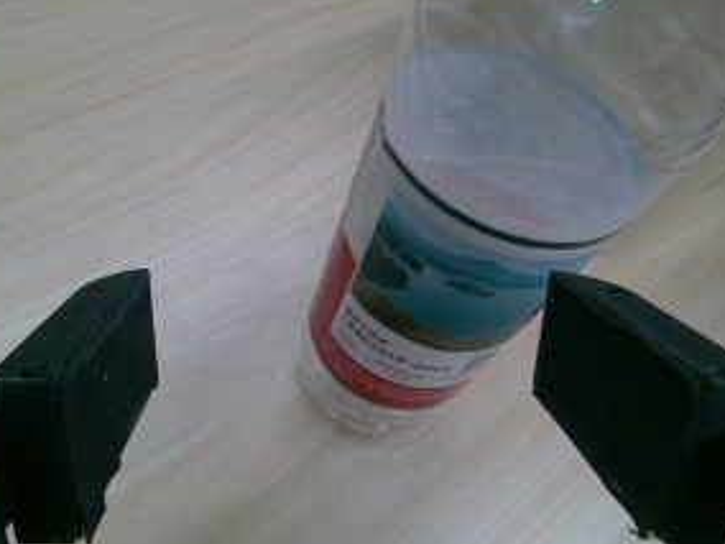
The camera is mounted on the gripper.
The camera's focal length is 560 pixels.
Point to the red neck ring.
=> Not in the image.
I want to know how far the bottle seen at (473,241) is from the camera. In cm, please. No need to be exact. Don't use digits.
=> Twelve centimetres.
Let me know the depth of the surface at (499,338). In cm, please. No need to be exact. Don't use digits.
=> Fifteen centimetres.
